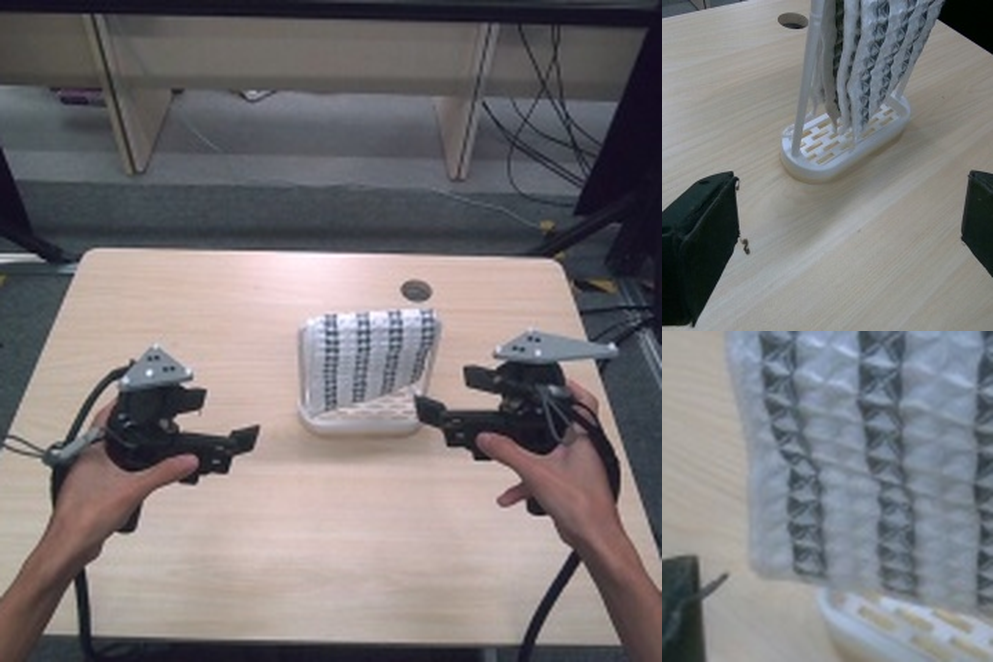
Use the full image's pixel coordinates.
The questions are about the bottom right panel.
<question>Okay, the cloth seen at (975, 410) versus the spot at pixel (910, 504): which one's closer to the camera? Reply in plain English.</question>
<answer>Between the cloth seen at (975, 410) and the spot at pixel (910, 504), the one closer to the camera is the cloth seen at (975, 410).</answer>
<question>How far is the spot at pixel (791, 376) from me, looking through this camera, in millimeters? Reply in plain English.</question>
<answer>The estimated depth of the spot at pixel (791, 376) from the camera is 209 millimeters.</answer>
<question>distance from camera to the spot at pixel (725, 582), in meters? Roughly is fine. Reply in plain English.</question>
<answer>Seen from the camera, the spot at pixel (725, 582) lies at a depth of 0.37 meters.</answer>
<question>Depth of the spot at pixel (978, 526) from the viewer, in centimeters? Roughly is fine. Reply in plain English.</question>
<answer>The spot at pixel (978, 526) is at a depth of 21 centimeters.</answer>
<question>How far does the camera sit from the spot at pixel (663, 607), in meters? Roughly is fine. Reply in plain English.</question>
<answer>The spot at pixel (663, 607) sits 0.08 meters from the camera.</answer>
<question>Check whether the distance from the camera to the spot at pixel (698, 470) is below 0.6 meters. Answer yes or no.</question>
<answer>Yes</answer>
